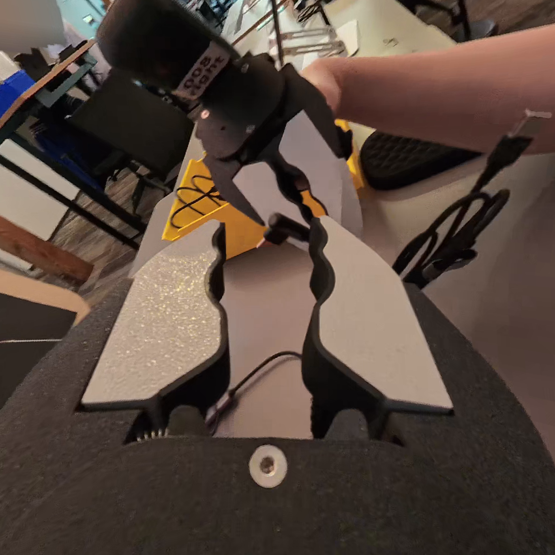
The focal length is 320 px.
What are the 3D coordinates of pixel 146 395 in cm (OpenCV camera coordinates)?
(-2.6, 2.3, 6.5)

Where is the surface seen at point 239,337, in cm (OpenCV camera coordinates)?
(-5.1, 7.5, 42.6)

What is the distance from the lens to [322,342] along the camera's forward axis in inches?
3.01

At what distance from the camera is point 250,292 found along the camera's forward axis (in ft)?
1.505

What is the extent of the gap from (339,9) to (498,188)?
1009 millimetres

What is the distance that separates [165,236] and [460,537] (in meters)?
0.487

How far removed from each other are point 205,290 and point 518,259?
0.300 metres

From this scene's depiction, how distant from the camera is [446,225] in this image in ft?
1.038

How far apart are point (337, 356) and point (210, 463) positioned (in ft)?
0.110

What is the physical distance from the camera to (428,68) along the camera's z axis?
24.4cm

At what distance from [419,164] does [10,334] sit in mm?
506

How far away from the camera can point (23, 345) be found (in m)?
0.358

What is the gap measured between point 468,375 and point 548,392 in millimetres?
223

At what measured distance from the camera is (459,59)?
240 mm

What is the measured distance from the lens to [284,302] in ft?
1.349

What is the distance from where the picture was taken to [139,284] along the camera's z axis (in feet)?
0.297

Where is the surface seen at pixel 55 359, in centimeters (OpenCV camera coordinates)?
(-4.8, 1.7, 7.1)

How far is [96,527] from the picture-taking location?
0.047m
